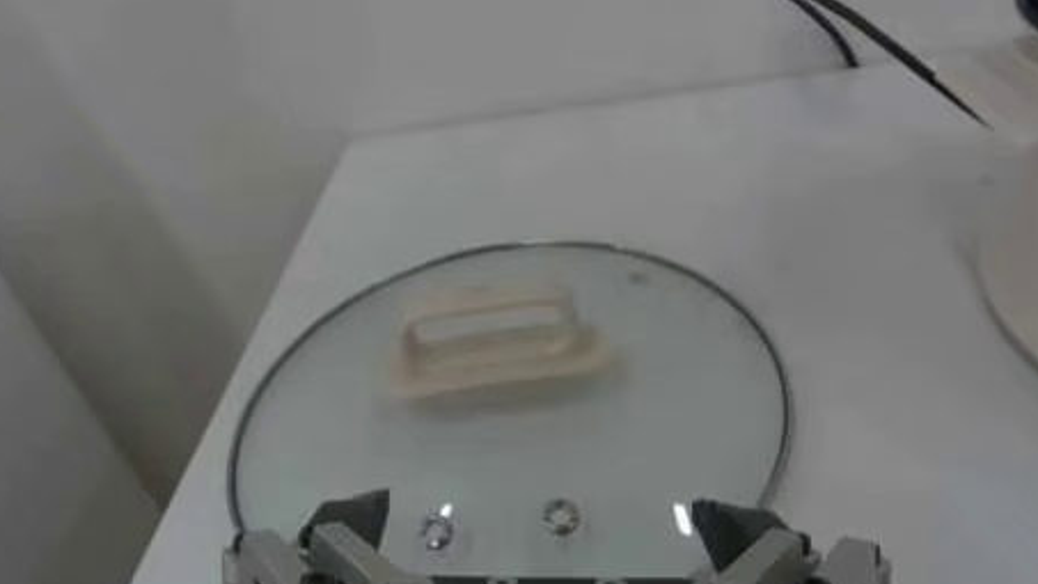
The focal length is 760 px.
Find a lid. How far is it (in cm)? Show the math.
Location: (537, 388)
Opposite edges: (246, 409), (789, 409)
Size in pixels = 789 - 246 = 543 px
Real size ≈ 28.2 cm
Depth = focal length × real size / size in pixels = 760 × 28.2 / 543 = 39.5 cm
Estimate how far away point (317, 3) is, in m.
0.62
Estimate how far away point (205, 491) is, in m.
0.38
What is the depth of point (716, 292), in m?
0.43
